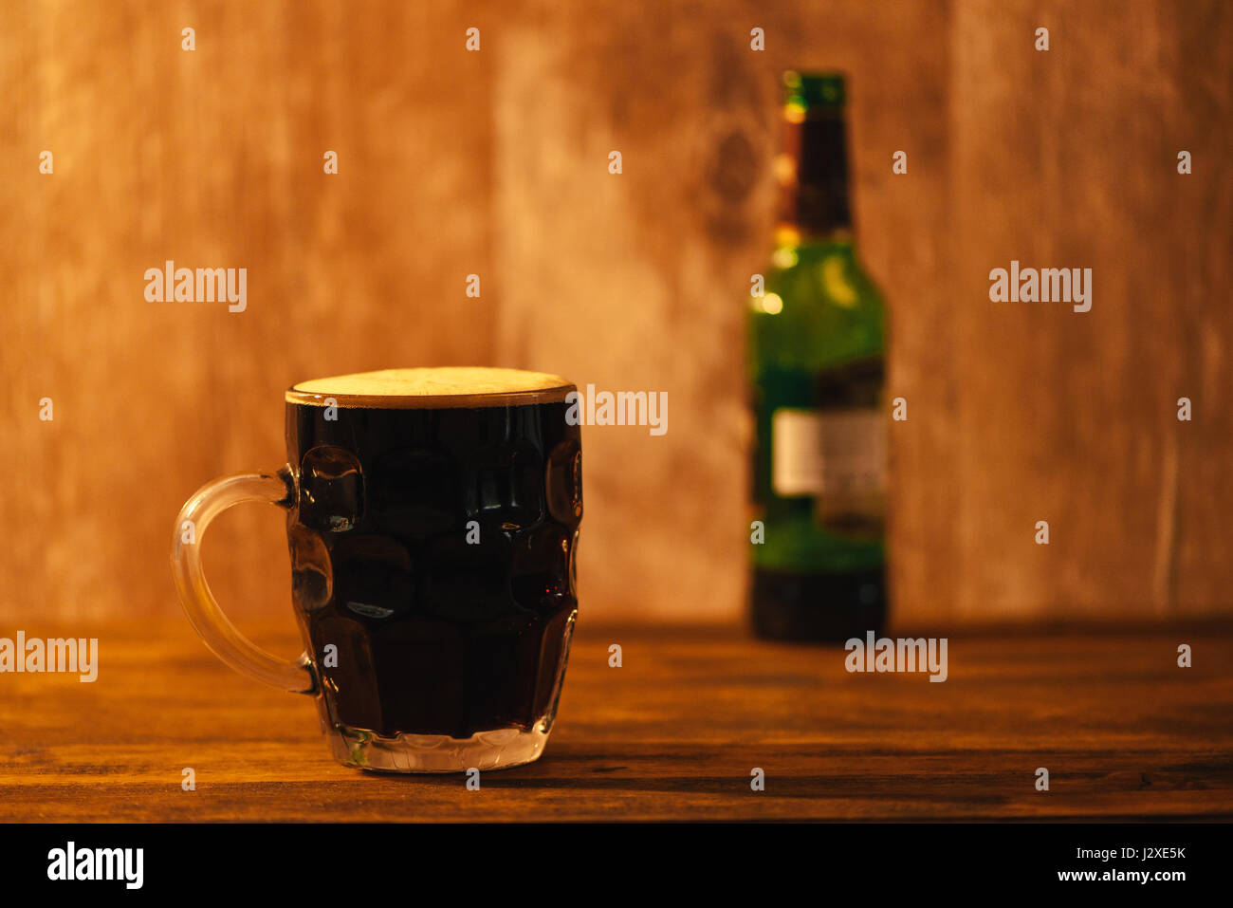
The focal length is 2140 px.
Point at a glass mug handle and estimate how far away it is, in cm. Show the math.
Position in the image: (201, 588)
Edge pixels: (213, 483), (253, 677)
Apparent size = sqrt((253 - 213)**2 + (677 - 483)**2) = 198 px
Physical size ~ 6.5 cm
Distance = focal length * physical size / apparent size = 2140 * 6.5 / 198 = 70.3 cm
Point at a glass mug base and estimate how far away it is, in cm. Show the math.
Position in the image: (436, 749)
Edge pixels: (333, 751), (542, 747)
Apparent size = sqrt((542 - 333)**2 + (751 - 747)**2) = 209 px
Physical size ~ 6.8 cm
Distance = focal length * physical size / apparent size = 2140 * 6.8 / 209 = 69.6 cm
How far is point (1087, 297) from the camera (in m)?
0.99
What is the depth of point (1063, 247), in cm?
98.3
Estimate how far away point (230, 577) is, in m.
1.00
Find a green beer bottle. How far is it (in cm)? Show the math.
Position in the image: (818, 398)
Edge pixels: (813, 77), (818, 639)
Apparent size = sqrt((818 - 813)**2 + (639 - 77)**2) = 562 px
Physical size ~ 23.3 cm
Distance = focal length * physical size / apparent size = 2140 * 23.3 / 562 = 88.7 cm
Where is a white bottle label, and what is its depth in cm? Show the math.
Position in the image: (827, 453)
Edge pixels: (771, 452), (886, 453)
Apparent size = sqrt((886 - 771)**2 + (453 - 452)**2) = 115 px
Physical size ~ 4.7 cm
Distance = focal length * physical size / apparent size = 2140 * 4.7 / 115 = 87.5 cm
